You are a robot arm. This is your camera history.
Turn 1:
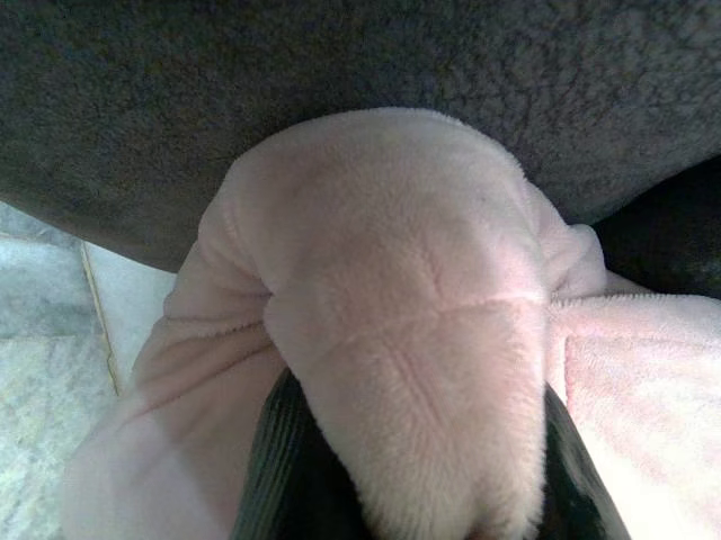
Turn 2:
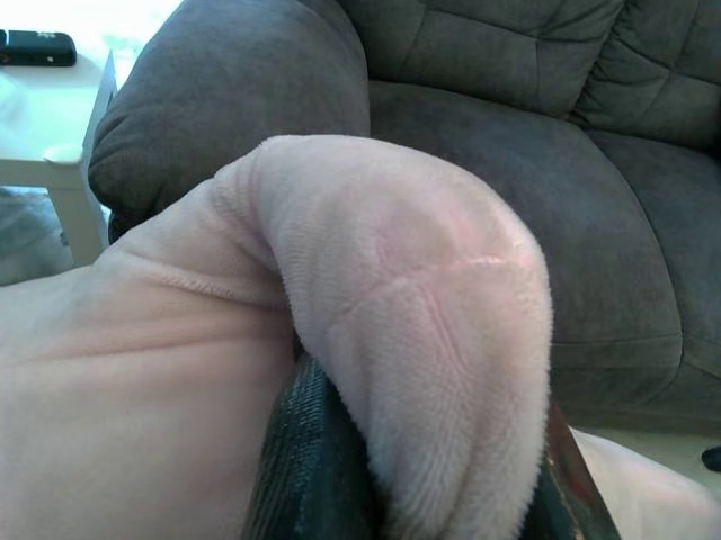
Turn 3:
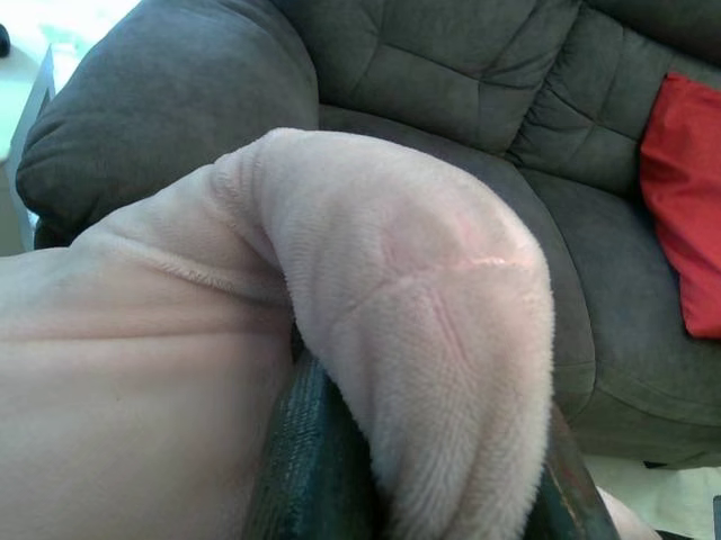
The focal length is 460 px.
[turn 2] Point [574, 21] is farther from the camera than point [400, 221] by 77 centimeters.
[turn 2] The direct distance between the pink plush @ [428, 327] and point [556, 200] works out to 66 centimeters.
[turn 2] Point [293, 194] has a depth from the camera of 7 centimeters.
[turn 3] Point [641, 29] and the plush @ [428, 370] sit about 113 centimeters from each other.
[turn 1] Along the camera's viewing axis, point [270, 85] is 8 centimeters out.
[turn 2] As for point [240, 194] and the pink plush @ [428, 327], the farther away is point [240, 194].
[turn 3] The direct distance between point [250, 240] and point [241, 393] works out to 3 centimeters.
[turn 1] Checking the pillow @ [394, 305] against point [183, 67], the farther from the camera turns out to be point [183, 67].
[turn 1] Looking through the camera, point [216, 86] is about 8 centimeters away.
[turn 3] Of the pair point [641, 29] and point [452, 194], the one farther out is point [641, 29].
